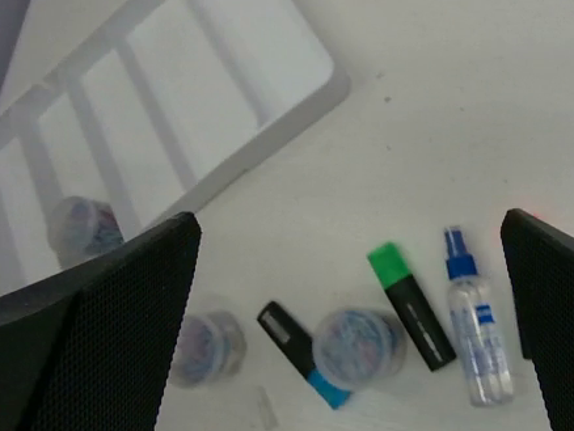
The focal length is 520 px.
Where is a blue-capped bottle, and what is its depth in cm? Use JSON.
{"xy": [480, 339], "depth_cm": 37.0}
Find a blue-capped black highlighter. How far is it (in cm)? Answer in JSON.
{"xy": [287, 333], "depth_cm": 44.0}
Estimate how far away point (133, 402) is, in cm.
10.5
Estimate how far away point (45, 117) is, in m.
0.647
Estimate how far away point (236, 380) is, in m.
0.459
